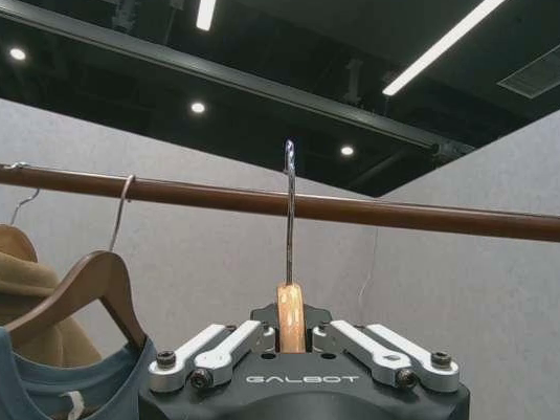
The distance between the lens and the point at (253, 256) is 127.6 cm.
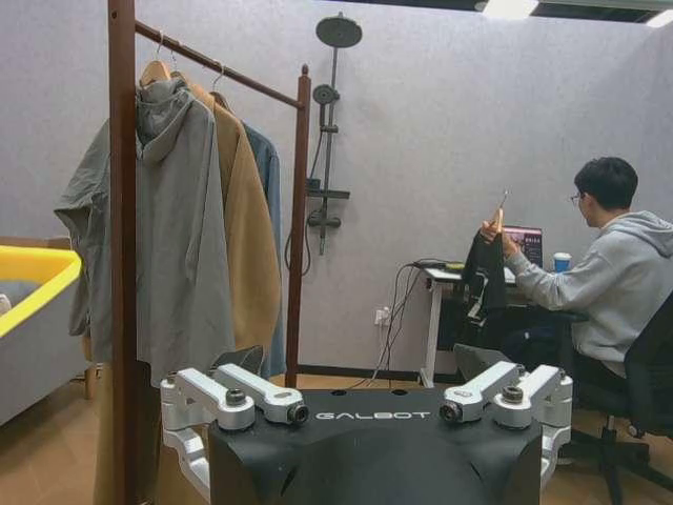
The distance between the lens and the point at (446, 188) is 241.5 cm.
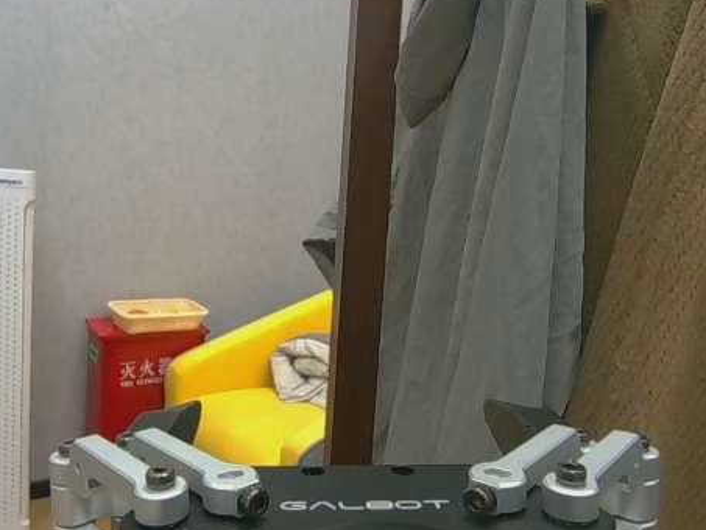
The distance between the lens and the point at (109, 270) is 177.1 cm.
